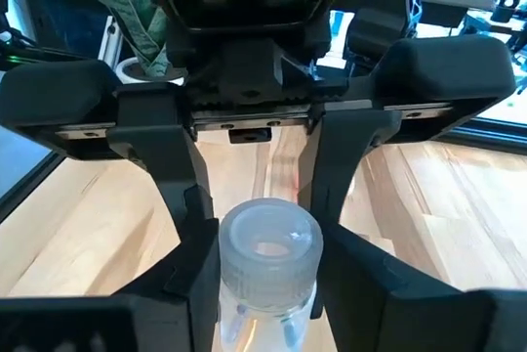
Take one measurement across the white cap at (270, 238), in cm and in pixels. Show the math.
Physical size ≈ 3.5 cm
Endpoints: (270, 198), (270, 310)
Apparent size = 310 − 198 = 112 px
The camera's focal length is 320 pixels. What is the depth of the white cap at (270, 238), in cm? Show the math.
Distance = focal length × physical size / apparent size = 320 × 3.5 / 112 = 10.0 cm
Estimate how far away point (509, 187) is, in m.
0.405
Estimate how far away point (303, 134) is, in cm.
45.8
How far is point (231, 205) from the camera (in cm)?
33.0
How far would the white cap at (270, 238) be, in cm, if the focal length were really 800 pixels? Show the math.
Distance = focal length × physical size / apparent size = 800 × 3.5 / 112 = 25.0 cm
